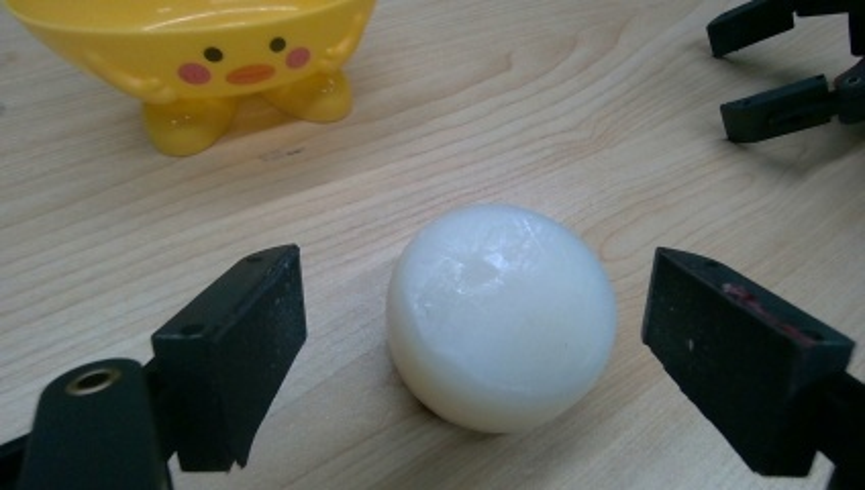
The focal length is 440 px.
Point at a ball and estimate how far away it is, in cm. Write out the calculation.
Position in the image: (504, 315)
Edge pixels: (388, 318), (615, 318)
Size in pixels = 615 - 388 = 227 px
Actual size ≈ 6.2 cm
Distance from the camera = focal length · actual size / size in pixels = 440 · 6.2 / 227 = 12.0 cm
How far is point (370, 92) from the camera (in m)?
0.218
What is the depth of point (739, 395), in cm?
6.9
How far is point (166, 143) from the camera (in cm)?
17.7
